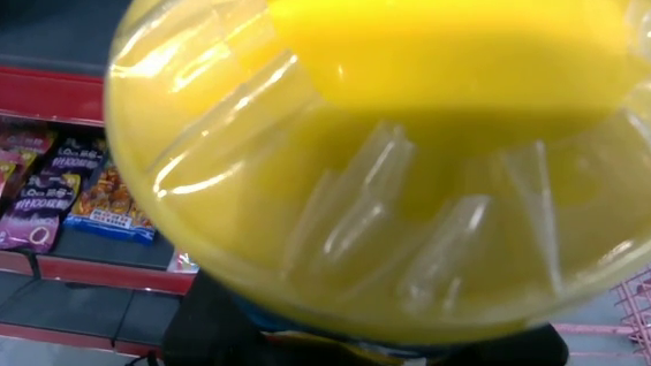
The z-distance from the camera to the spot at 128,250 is 64.0cm.
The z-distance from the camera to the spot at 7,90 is 29.2cm.
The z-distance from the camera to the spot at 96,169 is 69.7cm.
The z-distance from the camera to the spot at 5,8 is 33.2cm.
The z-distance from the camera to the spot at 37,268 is 64.5cm.
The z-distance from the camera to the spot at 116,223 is 63.8cm.
